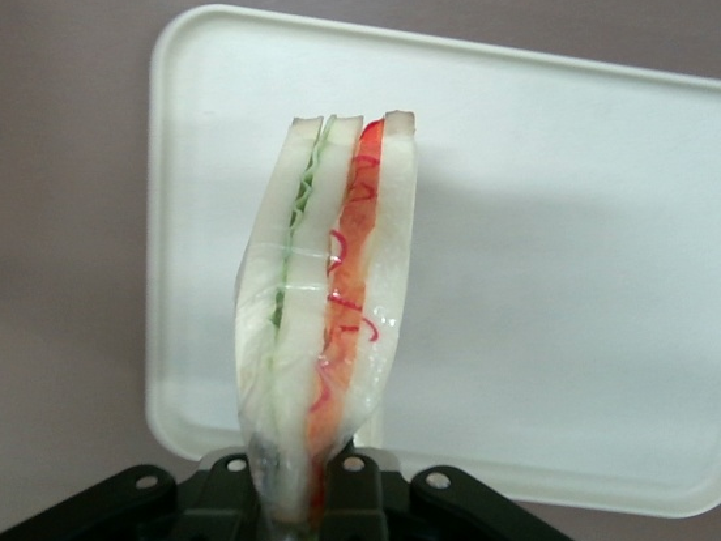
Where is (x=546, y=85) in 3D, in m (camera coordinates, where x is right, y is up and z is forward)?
(0.095, 0.095, 0.260)

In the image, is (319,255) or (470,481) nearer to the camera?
(470,481)

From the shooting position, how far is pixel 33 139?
0.27 m

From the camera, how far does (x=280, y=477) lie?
0.12 meters

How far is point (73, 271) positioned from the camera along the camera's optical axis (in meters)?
0.29

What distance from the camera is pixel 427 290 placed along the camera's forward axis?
0.975 ft

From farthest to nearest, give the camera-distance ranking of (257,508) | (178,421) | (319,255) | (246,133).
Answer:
(178,421) > (246,133) > (319,255) > (257,508)

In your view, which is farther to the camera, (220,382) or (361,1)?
(220,382)

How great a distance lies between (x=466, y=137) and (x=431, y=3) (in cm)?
6.8

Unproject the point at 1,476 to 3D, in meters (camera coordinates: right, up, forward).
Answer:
(-0.248, -0.142, 0.344)

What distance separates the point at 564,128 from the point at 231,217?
0.19m

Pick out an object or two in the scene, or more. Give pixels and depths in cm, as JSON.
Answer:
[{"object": "tray", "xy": [580, 271], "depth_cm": 29.3}, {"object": "sandwich", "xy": [324, 333], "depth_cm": 12.7}]

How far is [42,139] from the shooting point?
0.881 feet

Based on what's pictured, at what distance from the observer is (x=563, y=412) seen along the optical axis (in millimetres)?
325

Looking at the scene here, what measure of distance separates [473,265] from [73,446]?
28.8 cm

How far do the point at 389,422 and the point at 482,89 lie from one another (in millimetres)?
207

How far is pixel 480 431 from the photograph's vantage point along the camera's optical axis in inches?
13.00

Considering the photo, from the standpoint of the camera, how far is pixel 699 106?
0.26 m
